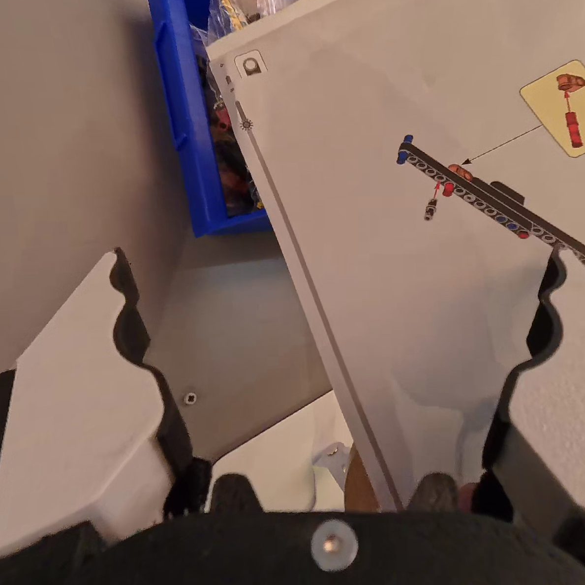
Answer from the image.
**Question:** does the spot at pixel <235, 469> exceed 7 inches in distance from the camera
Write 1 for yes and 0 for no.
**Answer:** 1

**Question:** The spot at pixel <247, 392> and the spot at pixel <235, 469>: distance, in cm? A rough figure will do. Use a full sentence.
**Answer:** The spot at pixel <247, 392> and the spot at pixel <235, 469> are 5 centimetres apart.

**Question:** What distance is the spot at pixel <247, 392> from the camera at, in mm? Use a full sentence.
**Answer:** The distance from the camera to the spot at pixel <247, 392> is 310 millimetres.

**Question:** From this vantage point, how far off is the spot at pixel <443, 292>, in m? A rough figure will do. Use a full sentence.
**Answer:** From where the picture was taken, the spot at pixel <443, 292> is about 0.15 metres away.

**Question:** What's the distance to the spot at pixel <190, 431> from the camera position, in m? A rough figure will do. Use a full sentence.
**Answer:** From the viewpoint of this photo, the spot at pixel <190, 431> is 0.29 metres away.

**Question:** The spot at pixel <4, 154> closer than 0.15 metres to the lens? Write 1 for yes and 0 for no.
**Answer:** 0

